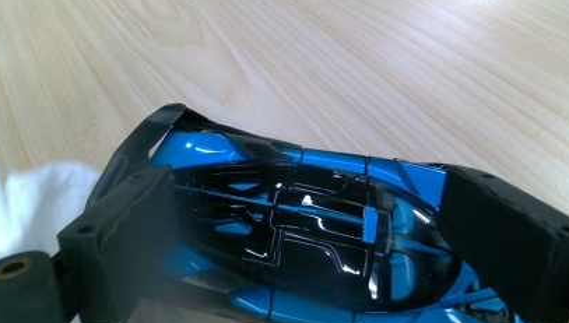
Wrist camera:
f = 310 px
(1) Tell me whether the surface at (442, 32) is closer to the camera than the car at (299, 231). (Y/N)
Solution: N
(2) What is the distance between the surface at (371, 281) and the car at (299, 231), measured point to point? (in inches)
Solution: From the surface at (371, 281) to the car at (299, 231) it is 1.0 in.
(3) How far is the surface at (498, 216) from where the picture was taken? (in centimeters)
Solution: The distance from the camera to the surface at (498, 216) is 7.1 cm.
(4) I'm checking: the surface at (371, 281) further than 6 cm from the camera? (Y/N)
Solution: Y
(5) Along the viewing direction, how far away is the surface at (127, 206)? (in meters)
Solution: The distance from the camera to the surface at (127, 206) is 0.063 m.
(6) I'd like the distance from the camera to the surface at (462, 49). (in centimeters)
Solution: Along the camera's viewing axis, the surface at (462, 49) is 18.2 cm out.
